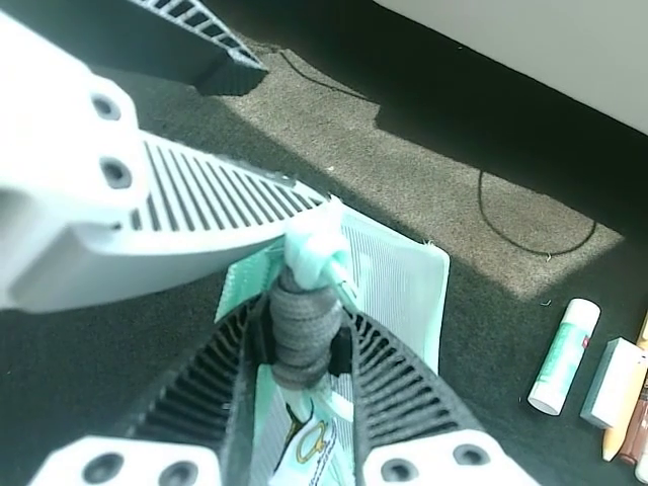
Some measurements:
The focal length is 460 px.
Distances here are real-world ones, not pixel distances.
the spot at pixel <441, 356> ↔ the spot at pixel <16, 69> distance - 0.297 meters.
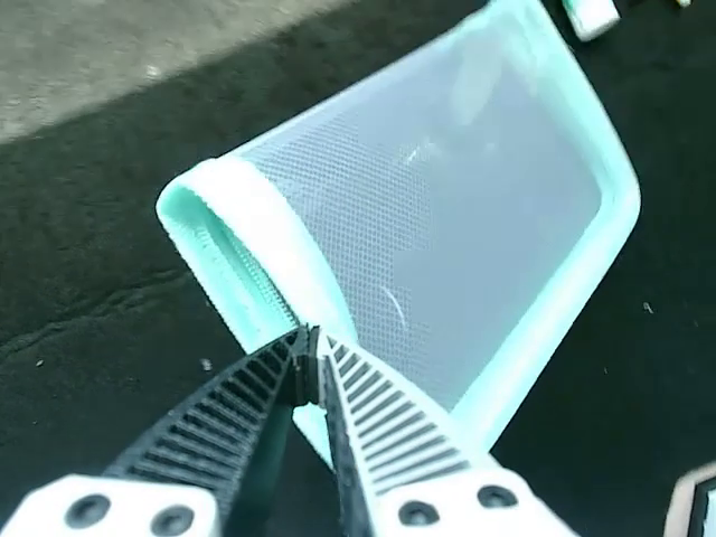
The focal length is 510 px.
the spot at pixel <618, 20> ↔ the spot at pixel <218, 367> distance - 0.272 meters.
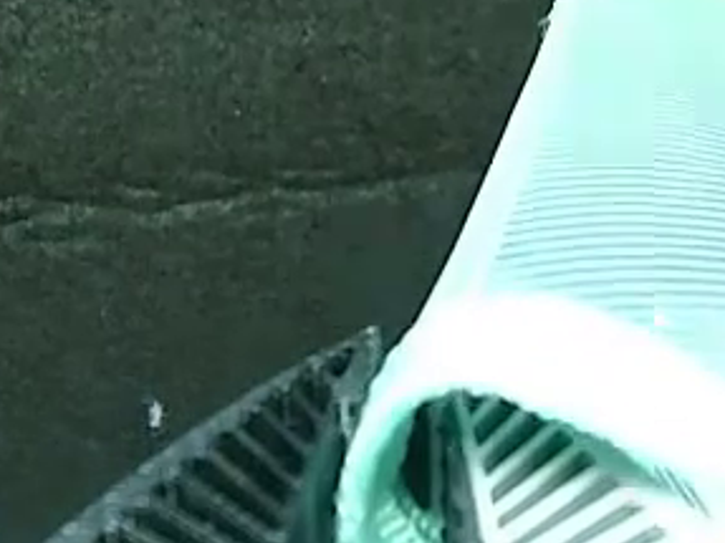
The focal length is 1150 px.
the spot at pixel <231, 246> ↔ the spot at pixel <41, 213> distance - 0.045 meters.
